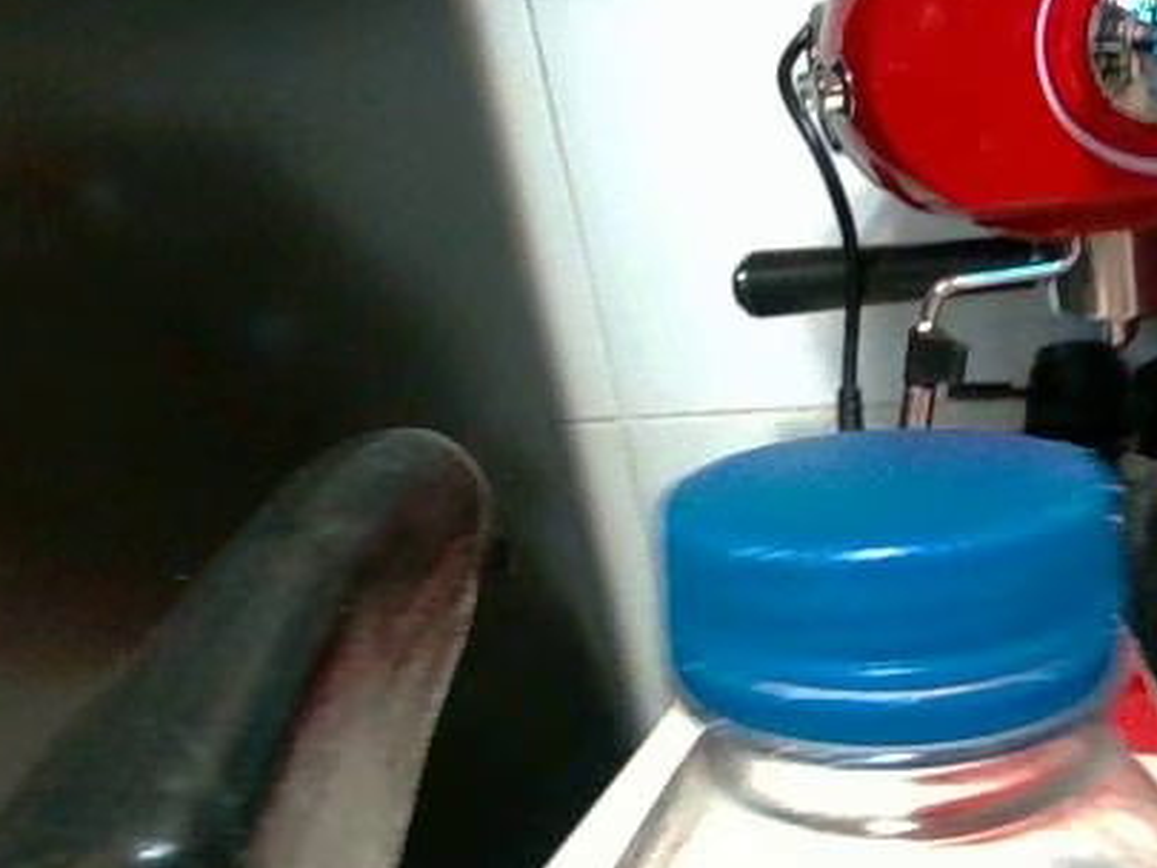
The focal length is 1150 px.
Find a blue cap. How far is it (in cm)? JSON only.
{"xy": [892, 583], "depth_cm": 7.7}
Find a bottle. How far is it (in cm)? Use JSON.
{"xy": [907, 866], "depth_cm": 8.2}
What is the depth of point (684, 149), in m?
0.602
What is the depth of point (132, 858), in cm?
5.4
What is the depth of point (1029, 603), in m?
0.079
